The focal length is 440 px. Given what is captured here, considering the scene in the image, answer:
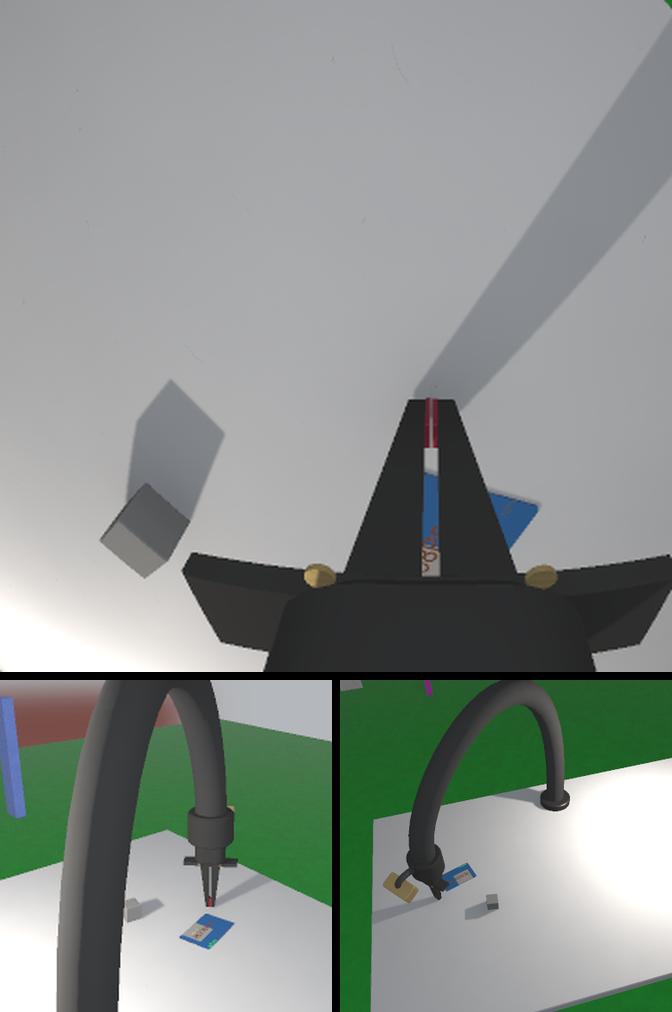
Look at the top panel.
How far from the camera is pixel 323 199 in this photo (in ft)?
0.413

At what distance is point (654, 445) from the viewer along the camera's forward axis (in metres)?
0.133

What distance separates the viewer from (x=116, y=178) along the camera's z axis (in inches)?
5.31

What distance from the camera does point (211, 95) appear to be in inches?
4.76

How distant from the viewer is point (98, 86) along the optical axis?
0.125 metres

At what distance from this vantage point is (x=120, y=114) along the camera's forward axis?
127mm

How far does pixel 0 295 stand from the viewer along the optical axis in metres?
0.162

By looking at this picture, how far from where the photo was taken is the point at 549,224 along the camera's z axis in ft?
0.381

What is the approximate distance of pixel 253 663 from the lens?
224 millimetres
